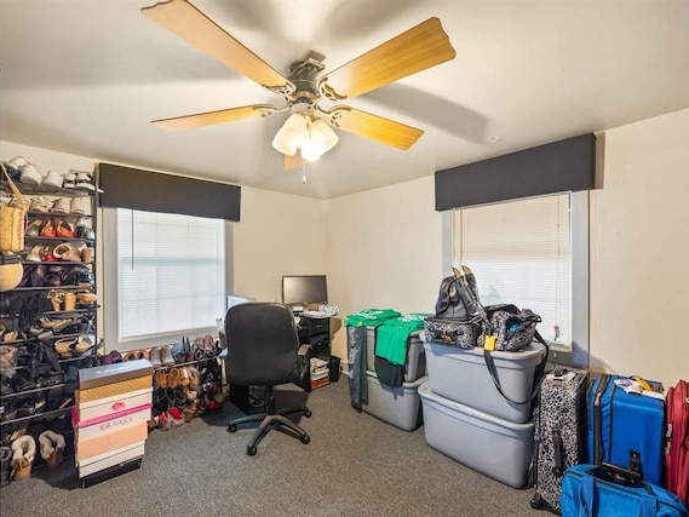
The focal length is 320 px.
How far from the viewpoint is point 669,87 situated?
1631mm

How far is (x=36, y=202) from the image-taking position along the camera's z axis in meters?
2.35

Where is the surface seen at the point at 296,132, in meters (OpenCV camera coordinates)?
(-0.23, -0.60, 1.53)

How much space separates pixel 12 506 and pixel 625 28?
3.73 meters

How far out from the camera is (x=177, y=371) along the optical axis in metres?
2.81

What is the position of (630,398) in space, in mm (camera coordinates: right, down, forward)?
(1441, 707, 1589)

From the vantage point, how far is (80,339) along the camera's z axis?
238 cm

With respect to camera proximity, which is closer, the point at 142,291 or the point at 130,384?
the point at 130,384

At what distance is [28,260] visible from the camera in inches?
88.9

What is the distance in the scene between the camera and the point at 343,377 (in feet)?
12.5

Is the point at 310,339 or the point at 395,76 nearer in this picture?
the point at 395,76

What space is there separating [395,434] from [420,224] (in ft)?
6.40

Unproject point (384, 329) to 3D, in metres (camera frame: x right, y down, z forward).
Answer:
(0.34, 0.60, 2.70)

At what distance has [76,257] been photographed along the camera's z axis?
246 centimetres

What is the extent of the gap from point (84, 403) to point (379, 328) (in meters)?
2.05

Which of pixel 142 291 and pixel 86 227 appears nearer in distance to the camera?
pixel 86 227

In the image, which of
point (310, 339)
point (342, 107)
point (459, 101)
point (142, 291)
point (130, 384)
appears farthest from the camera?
point (310, 339)

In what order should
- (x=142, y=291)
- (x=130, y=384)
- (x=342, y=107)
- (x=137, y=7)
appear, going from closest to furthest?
(x=137, y=7)
(x=342, y=107)
(x=130, y=384)
(x=142, y=291)

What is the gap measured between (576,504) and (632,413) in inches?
20.3

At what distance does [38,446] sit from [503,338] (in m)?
3.14

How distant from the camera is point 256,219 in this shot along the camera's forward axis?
3809 millimetres

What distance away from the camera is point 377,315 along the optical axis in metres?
2.98

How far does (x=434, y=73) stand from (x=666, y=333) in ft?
6.94
